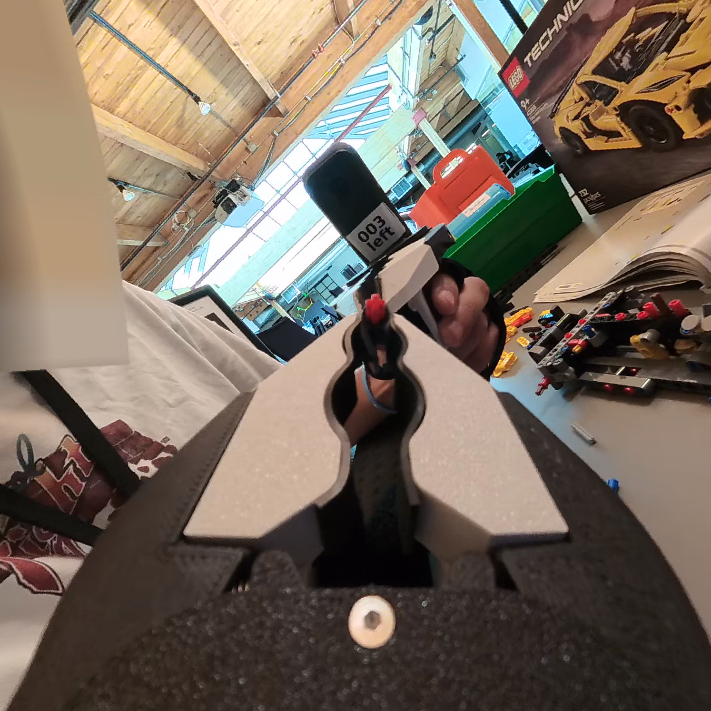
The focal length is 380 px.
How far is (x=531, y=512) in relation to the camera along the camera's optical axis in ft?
0.213

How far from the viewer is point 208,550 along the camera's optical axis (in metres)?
0.064

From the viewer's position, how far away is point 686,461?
0.169 meters

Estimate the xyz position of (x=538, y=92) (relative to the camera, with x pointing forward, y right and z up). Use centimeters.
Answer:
(52.4, 26.0, 36.8)

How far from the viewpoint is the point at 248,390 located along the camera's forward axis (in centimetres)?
43.8

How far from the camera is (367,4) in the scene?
4525 millimetres

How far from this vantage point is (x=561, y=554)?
0.059 meters

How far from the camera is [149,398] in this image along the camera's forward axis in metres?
0.348

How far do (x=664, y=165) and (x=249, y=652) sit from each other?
0.614m

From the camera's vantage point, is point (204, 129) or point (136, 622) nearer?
point (136, 622)

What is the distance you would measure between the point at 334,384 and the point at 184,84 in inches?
192.02

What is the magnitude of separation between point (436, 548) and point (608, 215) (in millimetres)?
633

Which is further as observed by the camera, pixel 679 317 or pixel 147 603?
pixel 679 317

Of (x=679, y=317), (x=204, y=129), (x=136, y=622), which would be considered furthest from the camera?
(x=204, y=129)

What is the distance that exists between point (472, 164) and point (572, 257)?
1153 mm

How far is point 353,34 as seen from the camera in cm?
465.6

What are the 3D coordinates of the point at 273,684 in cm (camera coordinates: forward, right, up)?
(4.5, -0.9, -3.8)

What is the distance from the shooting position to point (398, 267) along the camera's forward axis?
185mm

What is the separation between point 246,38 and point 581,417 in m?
5.039

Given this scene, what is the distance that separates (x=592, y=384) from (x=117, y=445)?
347 mm

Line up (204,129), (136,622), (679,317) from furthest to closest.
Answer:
1. (204,129)
2. (679,317)
3. (136,622)

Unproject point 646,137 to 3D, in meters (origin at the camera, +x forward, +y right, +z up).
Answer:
(0.436, 0.349, 0.259)
